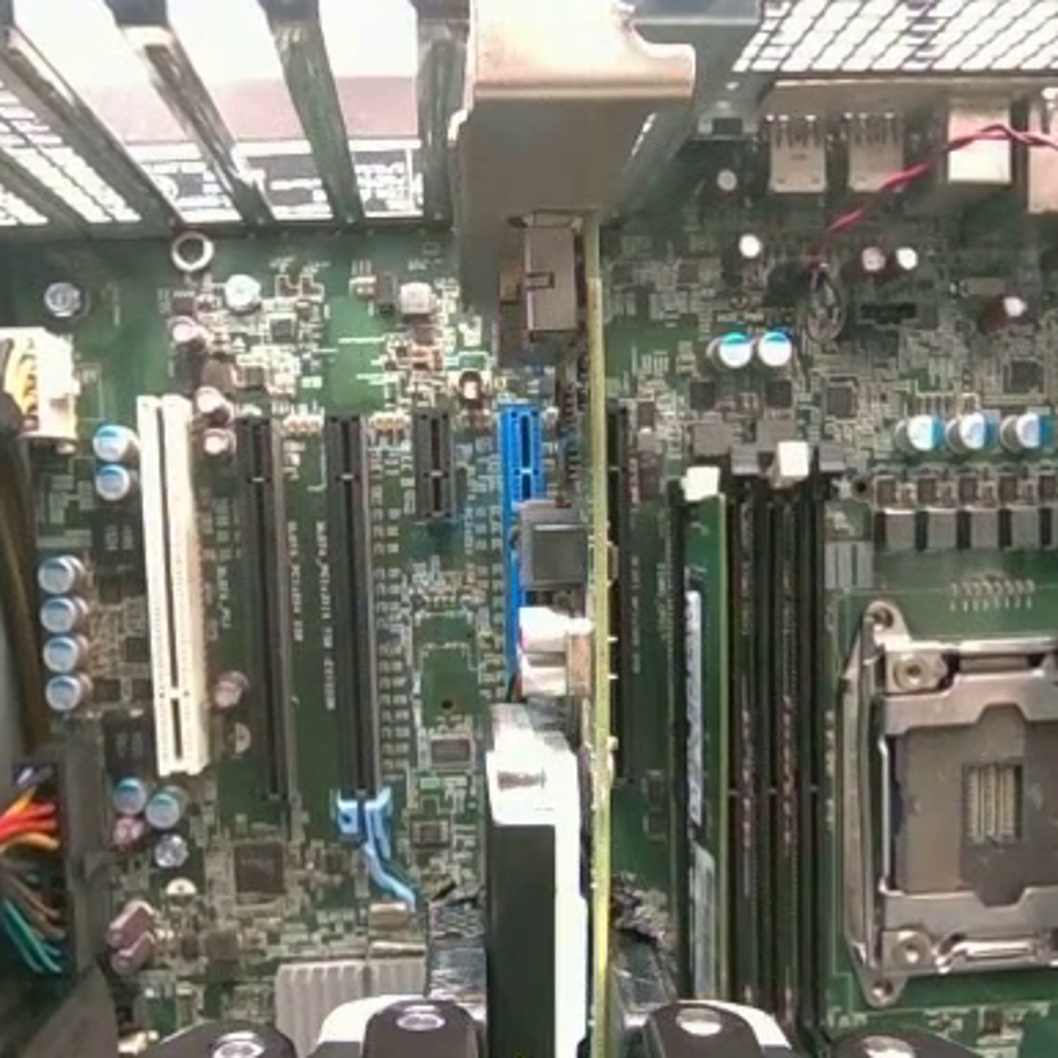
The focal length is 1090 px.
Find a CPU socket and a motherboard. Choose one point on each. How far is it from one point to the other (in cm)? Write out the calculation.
CPU socket: pixel (987, 754), depth ≈ 26.8 cm
Motherboard: pixel (963, 474), depth ≈ 26.3 cm
Difference in the image plane ≈ 7.0 cm
Depth difference = 26.8 − 26.3 = 0.5 cm
Straight-line distance = √(difference in the image plane² + depth difference²) = √(7.0² + 0.5²) = 7.0 cm
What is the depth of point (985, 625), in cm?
26.7
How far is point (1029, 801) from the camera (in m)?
0.270
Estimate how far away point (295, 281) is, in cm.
25.4
